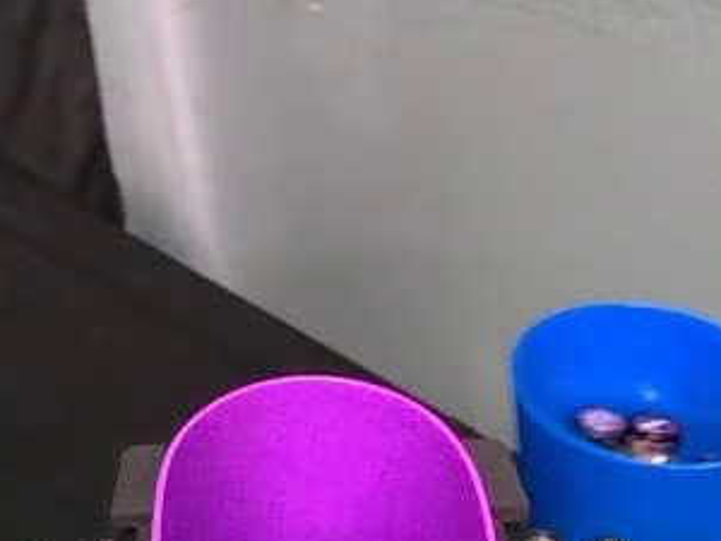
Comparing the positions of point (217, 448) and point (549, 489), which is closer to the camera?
point (217, 448)

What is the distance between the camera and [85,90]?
0.871m

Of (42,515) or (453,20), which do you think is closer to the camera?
(42,515)

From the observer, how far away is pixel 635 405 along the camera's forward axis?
27.5 cm

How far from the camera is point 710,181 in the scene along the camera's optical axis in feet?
2.114

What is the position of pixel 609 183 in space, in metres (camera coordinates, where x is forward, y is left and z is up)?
(0.700, -0.176, 0.063)

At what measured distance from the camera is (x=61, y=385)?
509 millimetres

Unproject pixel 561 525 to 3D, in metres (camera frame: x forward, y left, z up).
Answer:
(0.239, -0.047, -0.060)

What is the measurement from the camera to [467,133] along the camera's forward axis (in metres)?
0.772

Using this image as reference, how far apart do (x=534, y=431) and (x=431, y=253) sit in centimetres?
63.9

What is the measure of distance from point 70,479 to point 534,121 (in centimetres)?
43.5

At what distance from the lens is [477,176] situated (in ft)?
2.580

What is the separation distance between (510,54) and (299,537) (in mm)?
584

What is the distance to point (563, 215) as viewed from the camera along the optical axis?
740 millimetres

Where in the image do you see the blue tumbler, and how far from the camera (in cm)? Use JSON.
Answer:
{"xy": [650, 438], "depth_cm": 26.8}

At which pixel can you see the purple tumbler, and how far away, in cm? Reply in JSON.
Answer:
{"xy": [323, 534], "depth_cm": 17.5}

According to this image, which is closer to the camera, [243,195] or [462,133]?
[462,133]

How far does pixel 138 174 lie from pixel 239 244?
19.4 centimetres

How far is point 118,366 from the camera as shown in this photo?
0.524 meters
